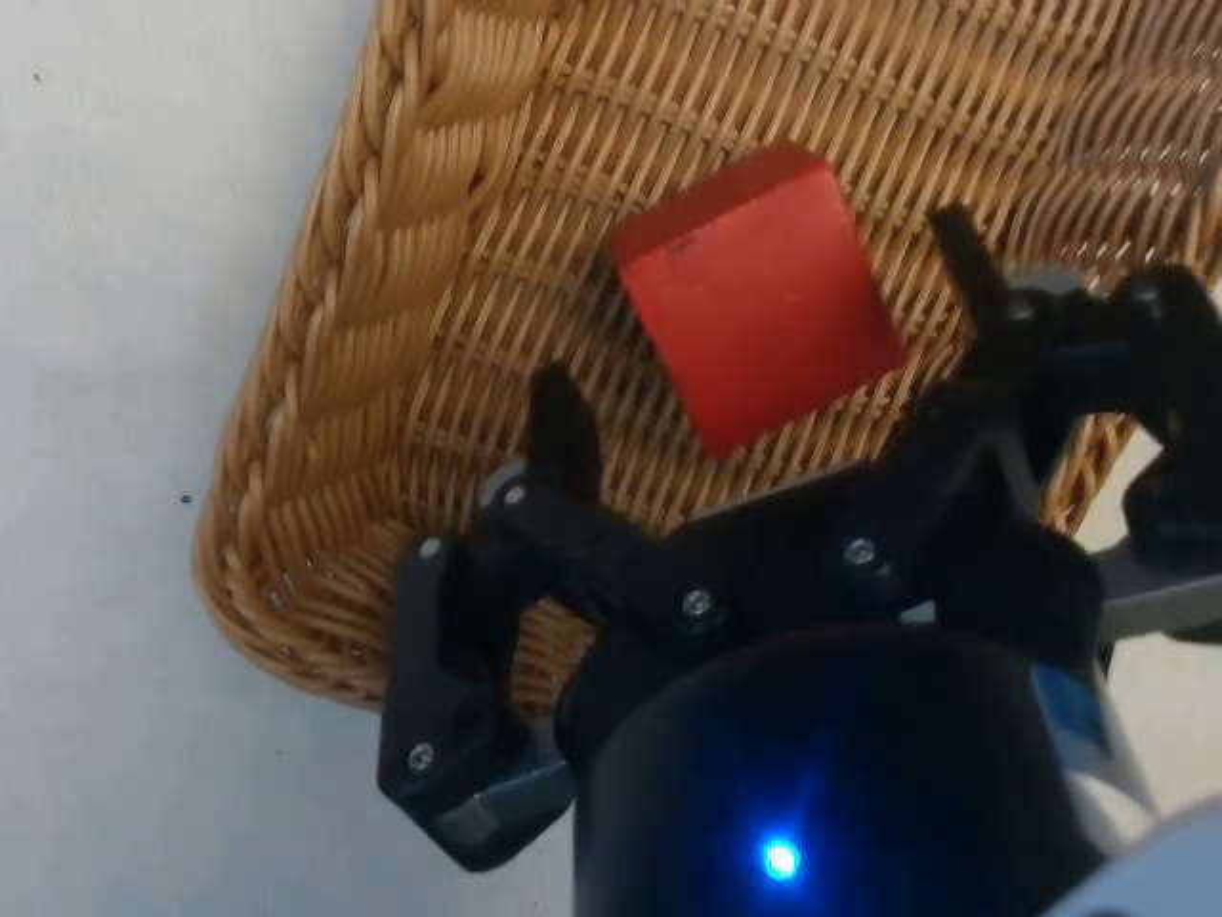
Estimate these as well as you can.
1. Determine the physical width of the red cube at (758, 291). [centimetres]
about 5.0 cm
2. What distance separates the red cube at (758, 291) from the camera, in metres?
about 0.255 m
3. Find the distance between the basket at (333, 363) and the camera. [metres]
about 0.268 m
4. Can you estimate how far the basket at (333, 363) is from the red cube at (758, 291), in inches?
about 3.9 in
